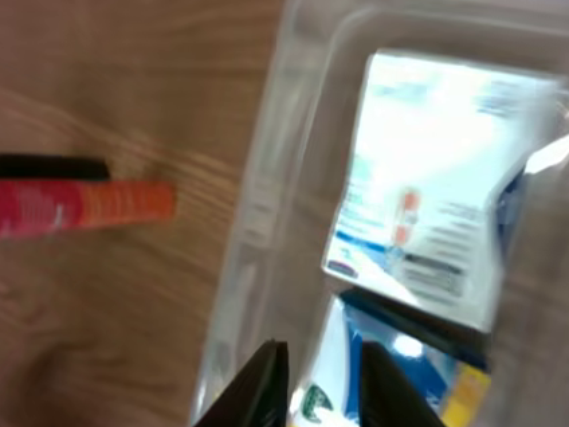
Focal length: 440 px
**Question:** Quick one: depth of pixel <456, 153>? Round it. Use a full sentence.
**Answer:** The camera depth at pixel <456, 153> is 18 cm.

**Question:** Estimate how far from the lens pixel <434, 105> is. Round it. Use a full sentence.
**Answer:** Pixel <434, 105> sits 18 cm from the camera.

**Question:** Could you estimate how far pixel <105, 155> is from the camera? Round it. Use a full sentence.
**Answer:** Along the camera's viewing axis, pixel <105, 155> is 33 cm out.

